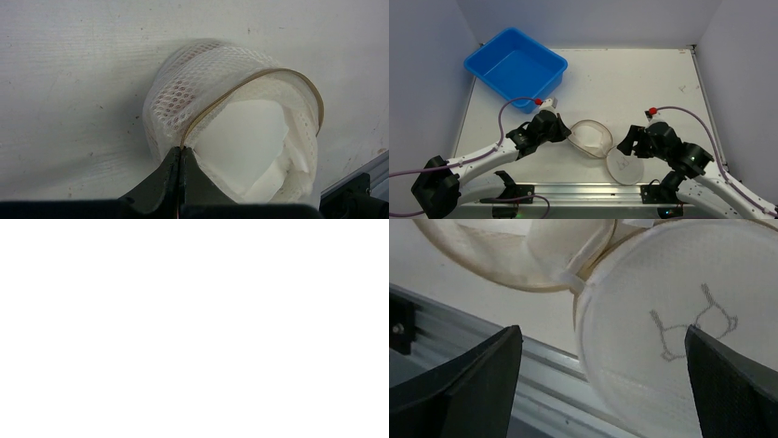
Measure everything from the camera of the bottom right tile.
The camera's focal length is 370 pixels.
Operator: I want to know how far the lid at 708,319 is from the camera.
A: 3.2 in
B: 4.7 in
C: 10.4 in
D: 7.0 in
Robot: C
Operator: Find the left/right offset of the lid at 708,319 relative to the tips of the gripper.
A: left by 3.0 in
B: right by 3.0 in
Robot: B
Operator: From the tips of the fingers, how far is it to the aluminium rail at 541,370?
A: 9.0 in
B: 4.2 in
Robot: A
